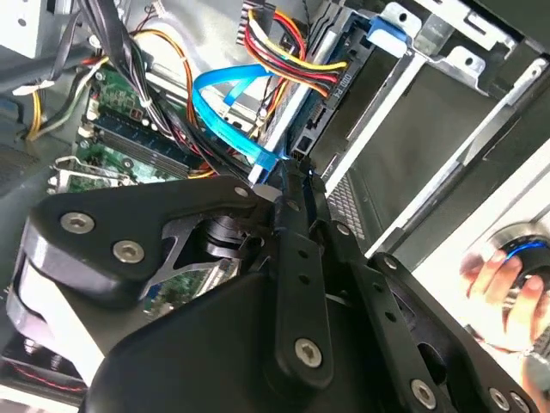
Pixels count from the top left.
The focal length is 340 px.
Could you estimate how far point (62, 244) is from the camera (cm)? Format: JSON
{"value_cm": 6.4}
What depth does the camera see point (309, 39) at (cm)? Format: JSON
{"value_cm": 22.5}
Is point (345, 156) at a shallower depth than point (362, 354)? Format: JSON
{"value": false}
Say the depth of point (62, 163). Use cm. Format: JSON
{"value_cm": 31.8}
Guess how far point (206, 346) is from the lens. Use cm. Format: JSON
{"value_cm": 6.2}
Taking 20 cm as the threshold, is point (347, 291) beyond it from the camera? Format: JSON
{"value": false}
